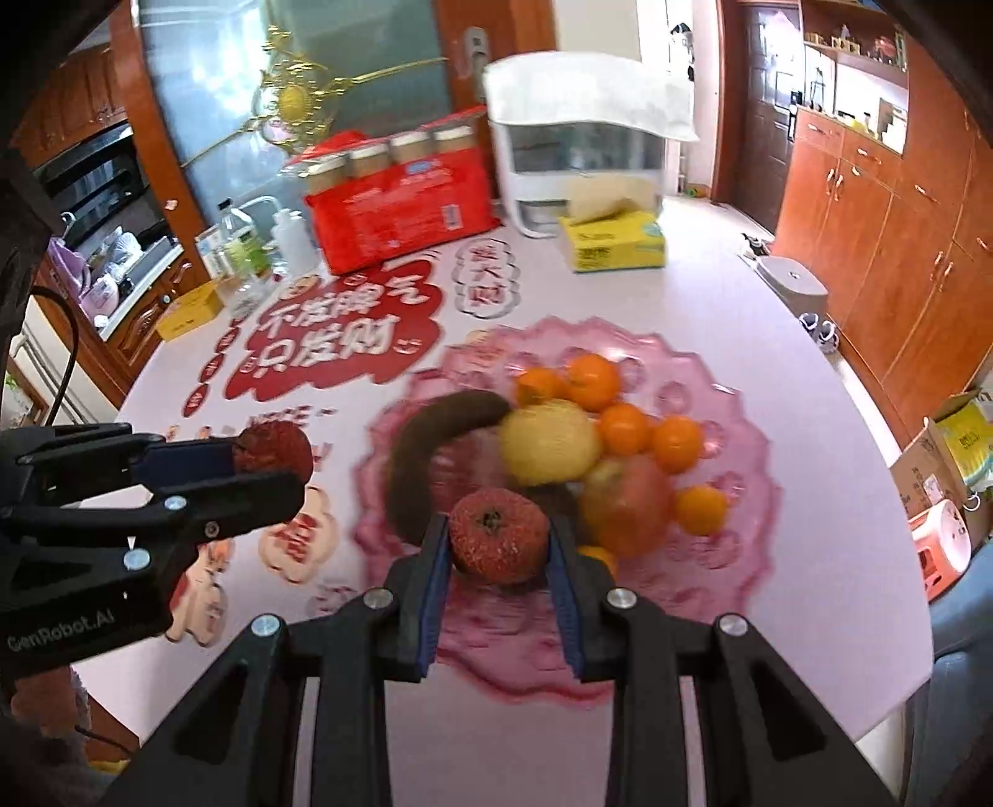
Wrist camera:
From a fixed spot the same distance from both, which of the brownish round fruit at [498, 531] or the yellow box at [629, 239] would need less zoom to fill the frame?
the yellow box

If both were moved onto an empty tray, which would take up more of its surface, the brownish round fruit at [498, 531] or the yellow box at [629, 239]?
the yellow box

